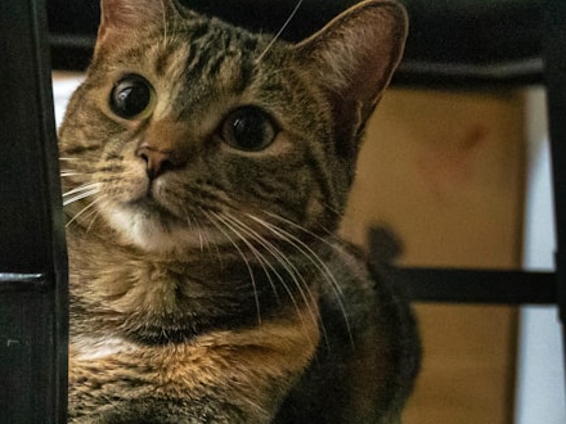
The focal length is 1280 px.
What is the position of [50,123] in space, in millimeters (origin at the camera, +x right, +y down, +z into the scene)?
(-89, -34, 489)

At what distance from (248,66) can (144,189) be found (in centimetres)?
7

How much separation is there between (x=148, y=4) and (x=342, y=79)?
0.09 metres

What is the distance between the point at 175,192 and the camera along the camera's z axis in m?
0.57

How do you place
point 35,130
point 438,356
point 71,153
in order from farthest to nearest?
point 438,356, point 71,153, point 35,130

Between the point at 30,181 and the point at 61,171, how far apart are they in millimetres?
75

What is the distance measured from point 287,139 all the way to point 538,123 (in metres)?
0.27

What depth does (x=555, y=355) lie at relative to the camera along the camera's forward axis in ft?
2.82

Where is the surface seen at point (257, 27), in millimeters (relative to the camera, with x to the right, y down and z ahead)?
(-12, -83, 587)

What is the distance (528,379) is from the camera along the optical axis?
87 cm

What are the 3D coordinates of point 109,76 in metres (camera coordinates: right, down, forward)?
(-0.08, -0.06, 0.59)

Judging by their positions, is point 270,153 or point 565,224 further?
point 565,224

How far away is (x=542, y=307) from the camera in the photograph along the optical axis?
0.85 m

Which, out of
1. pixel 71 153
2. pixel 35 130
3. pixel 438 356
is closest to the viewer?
pixel 35 130

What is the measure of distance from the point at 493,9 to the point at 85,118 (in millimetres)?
234

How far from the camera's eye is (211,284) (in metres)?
0.62

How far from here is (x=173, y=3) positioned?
58cm

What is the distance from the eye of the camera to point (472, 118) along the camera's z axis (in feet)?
2.68

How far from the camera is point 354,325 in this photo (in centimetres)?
66

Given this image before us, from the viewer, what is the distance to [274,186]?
60 centimetres

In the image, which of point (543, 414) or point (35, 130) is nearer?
point (35, 130)
